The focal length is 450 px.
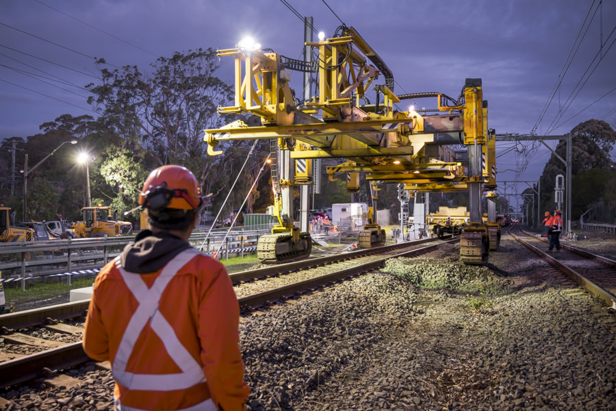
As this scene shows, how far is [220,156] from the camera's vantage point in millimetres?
38250

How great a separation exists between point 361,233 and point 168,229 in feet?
64.5

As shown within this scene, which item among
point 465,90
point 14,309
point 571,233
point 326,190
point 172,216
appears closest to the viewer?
point 172,216

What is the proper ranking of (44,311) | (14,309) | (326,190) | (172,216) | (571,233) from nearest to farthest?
(172,216), (44,311), (14,309), (571,233), (326,190)

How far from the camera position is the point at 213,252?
57.4 ft

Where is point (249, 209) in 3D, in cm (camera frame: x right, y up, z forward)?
(-621, -47, 4719)

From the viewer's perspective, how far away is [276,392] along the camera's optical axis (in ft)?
14.3

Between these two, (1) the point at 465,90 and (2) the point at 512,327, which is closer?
(2) the point at 512,327

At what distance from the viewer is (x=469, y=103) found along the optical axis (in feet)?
43.1

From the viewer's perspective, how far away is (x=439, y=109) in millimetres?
14164

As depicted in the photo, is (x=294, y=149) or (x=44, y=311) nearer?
(x=44, y=311)

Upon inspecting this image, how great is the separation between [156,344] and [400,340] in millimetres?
5407

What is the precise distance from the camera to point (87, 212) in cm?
2556

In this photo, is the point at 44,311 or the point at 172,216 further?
the point at 44,311

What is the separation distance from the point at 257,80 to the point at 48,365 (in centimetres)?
624

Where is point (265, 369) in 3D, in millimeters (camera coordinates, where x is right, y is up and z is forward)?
(-463, -1802, 4891)

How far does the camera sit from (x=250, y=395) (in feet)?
13.9

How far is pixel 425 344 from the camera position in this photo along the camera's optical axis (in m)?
6.39

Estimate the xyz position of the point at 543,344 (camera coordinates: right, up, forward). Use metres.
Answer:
(2.99, -1.77, 5.67)

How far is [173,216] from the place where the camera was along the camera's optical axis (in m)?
2.05

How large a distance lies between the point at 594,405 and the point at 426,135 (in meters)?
9.97

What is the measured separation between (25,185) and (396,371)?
28.1 metres

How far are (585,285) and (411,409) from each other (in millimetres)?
7659
